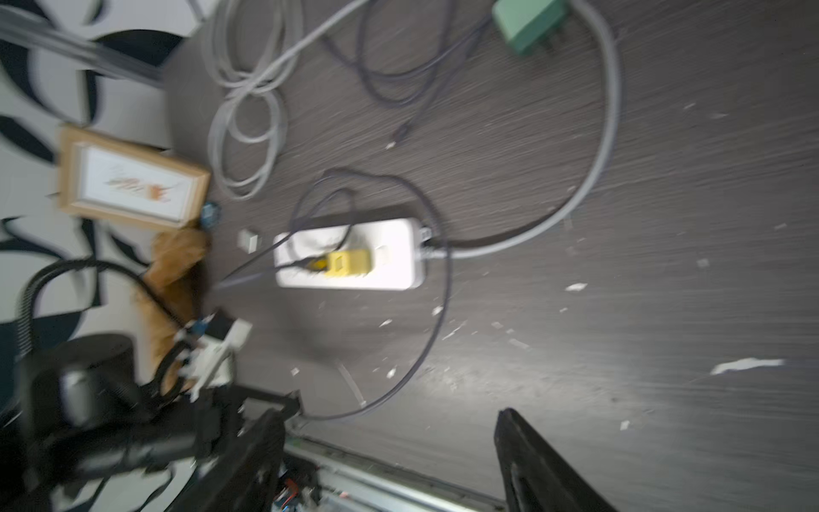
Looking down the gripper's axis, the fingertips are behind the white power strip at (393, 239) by 23.2 centimetres.
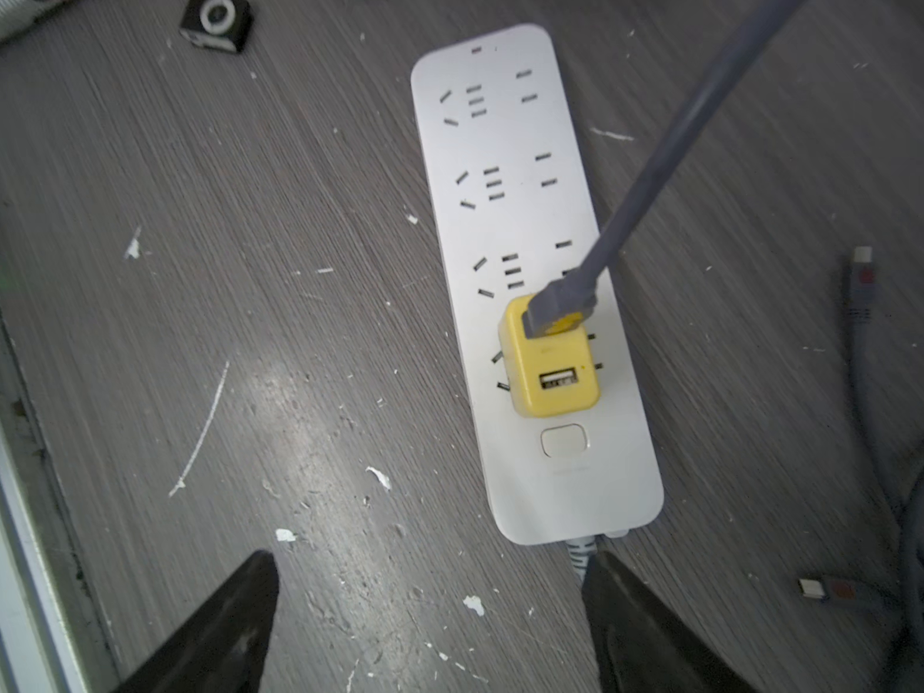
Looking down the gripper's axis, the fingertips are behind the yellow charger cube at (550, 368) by 5.1 centimetres.
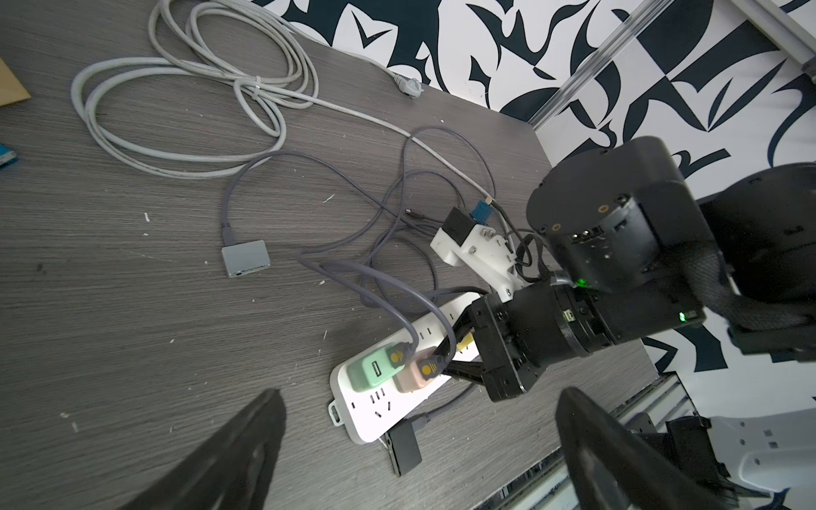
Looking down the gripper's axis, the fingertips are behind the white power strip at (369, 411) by 11.4 centimetres.
